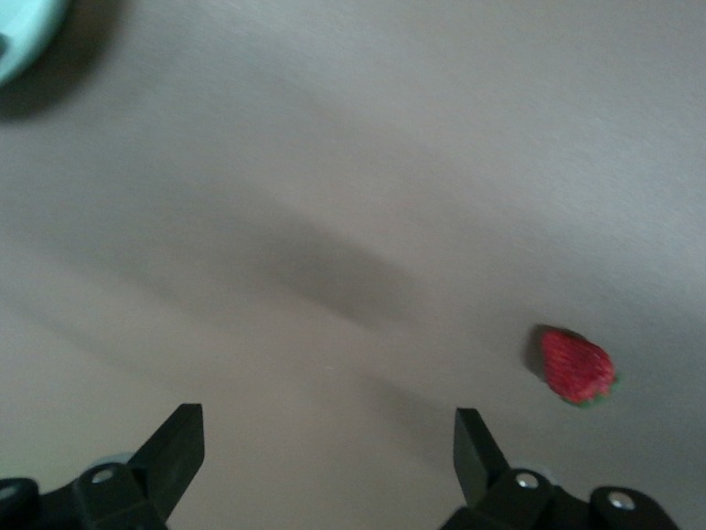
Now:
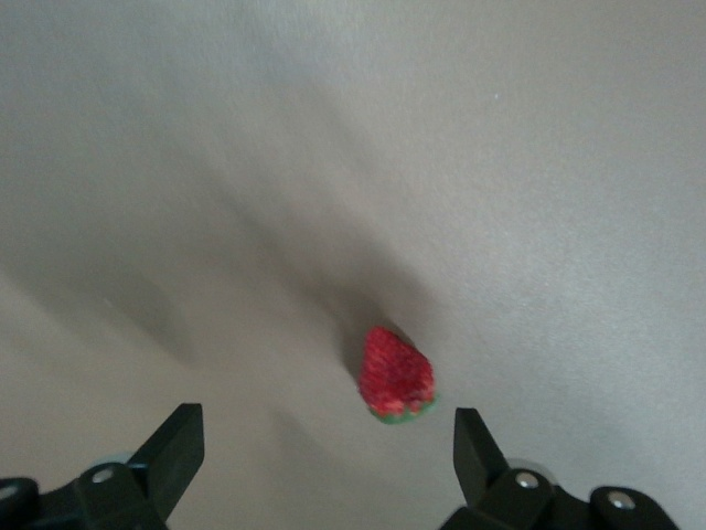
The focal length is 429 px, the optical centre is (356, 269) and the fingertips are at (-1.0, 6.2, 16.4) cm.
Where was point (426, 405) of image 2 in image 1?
[614, 386]
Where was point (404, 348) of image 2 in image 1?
[582, 346]
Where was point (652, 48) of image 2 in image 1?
out of view
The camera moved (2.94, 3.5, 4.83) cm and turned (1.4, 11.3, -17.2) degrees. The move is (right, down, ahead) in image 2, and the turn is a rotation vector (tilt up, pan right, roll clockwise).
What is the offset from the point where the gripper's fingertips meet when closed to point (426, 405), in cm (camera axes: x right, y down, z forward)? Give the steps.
In image 1: (614, 386)
Lens distortion: small
With the camera's turn undone = (614, 386) rotated by (-1.4, -11.3, 17.2) degrees = (470, 441)
Disparity in x = 470 − 426 = 44 px
Pixels from centre = 470 − 356 = 114 px
Depth = (focal length × move right − pixels from centre × move ahead) / disparity = (429 × 2.94 − 114 × 4.83) / 44 = (1261.26 − 550.62) / 44 = 710.64 / 44 = 16.2 cm
Right of the camera = (x − centre x) × depth / focal length = (426 − 356) × 16.2 / 429 = 2.6 cm
Down from the camera = (y − centre y) × depth / focal length = (405 − 269) × 16.2 / 429 = 5.1 cm
Offset = (right, down, depth) − fingertips = (2.6, 5.1, 16.2) − (-1.0, 6.2, 16.4) = (3.6, -1.1, -0.2) cm
Between the fingers? maybe
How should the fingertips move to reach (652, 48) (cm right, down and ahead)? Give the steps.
In image 1: out of view, so can't triangulate
Depth by eye ≈ 15.5 cm
Right of the camera ≈ 10.8 cm
Down from the camera ≈ -8.1 cm
Offset = (right, down, depth) − fingertips = (10.8, -8.1, 15.5) − (-1.0, 6.2, 16.4) = (11.8, -14.3, -0.9) cm
Between the fingers? no
